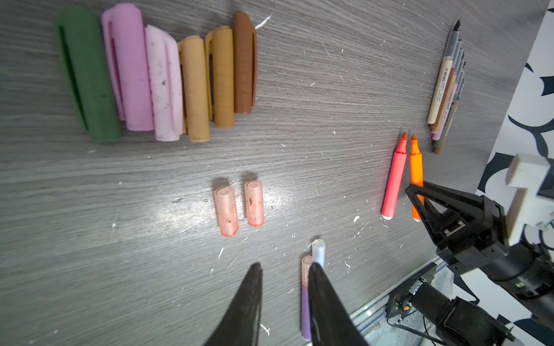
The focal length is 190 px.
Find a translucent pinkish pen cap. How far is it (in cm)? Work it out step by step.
Position in the image: (224, 195)
Endpoints: (223, 187), (230, 236)
Size in pixels = √((230 − 223)² + (236 − 187)²) = 49 px
True size ≈ 3.8 cm
Depth = focal length × true size / size in pixels = 190 × 3.8 / 49 = 14.7 cm
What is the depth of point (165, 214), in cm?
13.9
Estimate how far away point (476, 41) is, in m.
0.303
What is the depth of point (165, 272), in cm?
15.2
